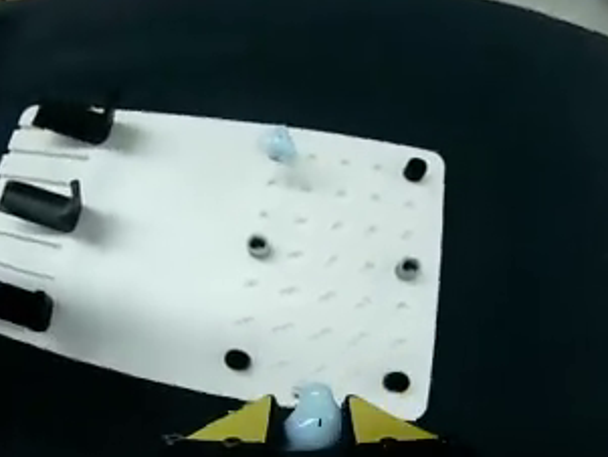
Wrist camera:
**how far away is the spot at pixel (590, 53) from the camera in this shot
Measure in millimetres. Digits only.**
312

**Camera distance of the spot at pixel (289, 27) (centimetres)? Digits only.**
30.1

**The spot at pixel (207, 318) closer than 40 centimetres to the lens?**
yep

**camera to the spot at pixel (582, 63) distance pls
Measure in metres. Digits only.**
0.306

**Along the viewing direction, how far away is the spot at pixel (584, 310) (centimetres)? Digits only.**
22.8

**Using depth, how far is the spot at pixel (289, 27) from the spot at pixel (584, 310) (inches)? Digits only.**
11.5

